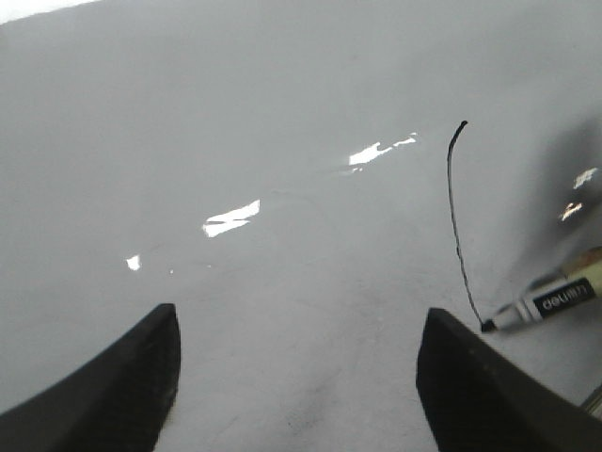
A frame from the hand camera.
1. If a cloth is pulled across the picture starting from the left edge, which gets covered first: the marker at [576, 284] or the short thin dark scratch at [452, 143]?
[A] the short thin dark scratch [B] the marker
[A] the short thin dark scratch
2. In a left-right mirrored copy of the photo, which side of the short thin dark scratch at [452, 143] is the marker at [576, 284] on, right or left?
[A] left [B] right
[A] left
3. Scanning the photo from top to bottom, do you reach the marker at [576, 284] after the short thin dark scratch at [452, 143]?
[A] no [B] yes
[B] yes
